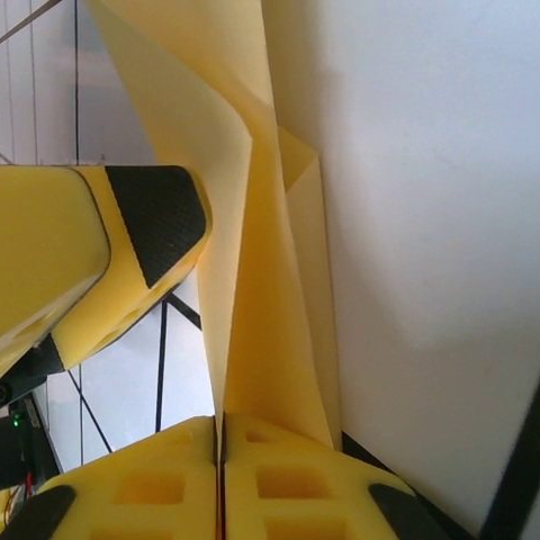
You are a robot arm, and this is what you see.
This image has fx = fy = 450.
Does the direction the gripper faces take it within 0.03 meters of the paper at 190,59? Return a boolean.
False
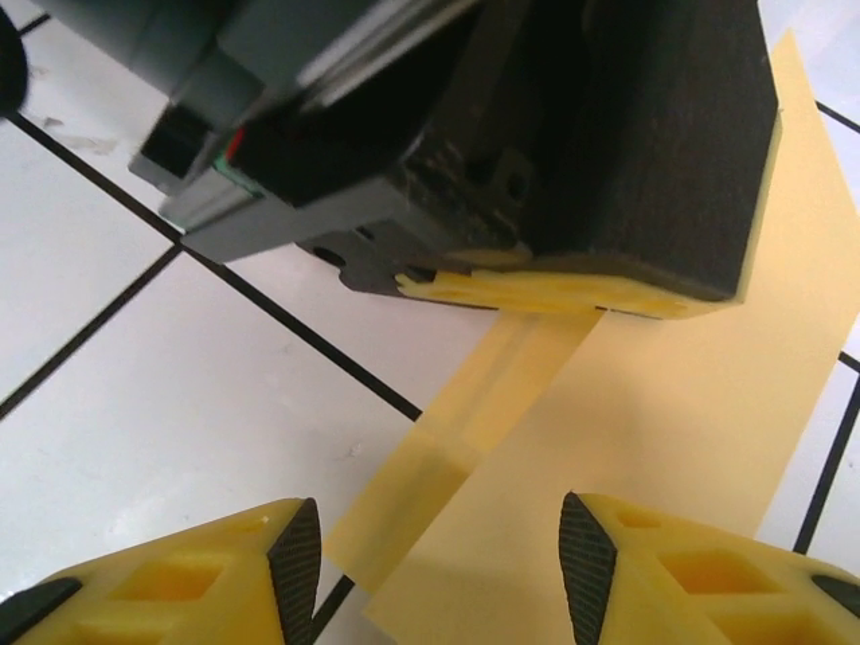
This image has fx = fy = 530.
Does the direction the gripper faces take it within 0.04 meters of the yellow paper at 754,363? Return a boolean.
False
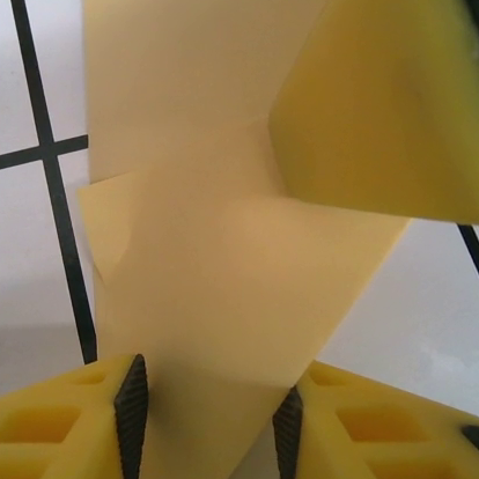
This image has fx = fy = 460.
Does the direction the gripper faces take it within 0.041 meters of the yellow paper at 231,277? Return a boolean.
True
